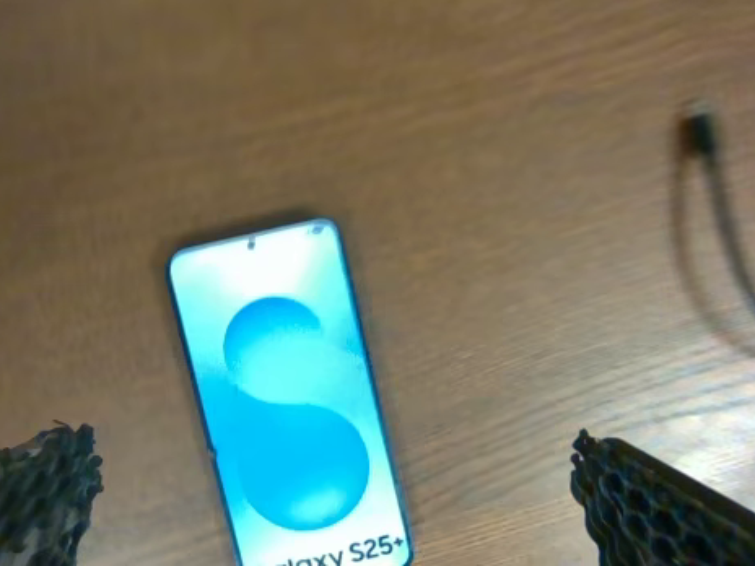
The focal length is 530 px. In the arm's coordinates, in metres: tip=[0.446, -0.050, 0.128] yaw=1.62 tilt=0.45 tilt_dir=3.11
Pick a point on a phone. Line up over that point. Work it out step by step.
Phone: at (275, 352)
Where the gripper would land: (333, 350)
Error right in the image ≈ -0.024 m
Error up in the image ≈ 0.000 m
Image right, in the arm's axes = (cos(yaw), sin(yaw)) = (cos(1.62), sin(1.62)) = (-0.049, 0.999)
Image up, in the arm's axes = (-sin(yaw), cos(yaw)) = (-0.999, -0.049)
Move = error right · image right + error up · image up = -0.024 · (-0.049, 0.999) + 0.000 · (-0.999, -0.049) = (0.001, -0.024) m
Goal = tip + move = (0.446, -0.050) + (0.001, -0.024) = (0.447, -0.074) m
Length of the move = √(0.001² + (-0.024)²) = 0.024 m
Lined up to begin with (within 0.02 m)? 0.024 ≥ 0.02, so no
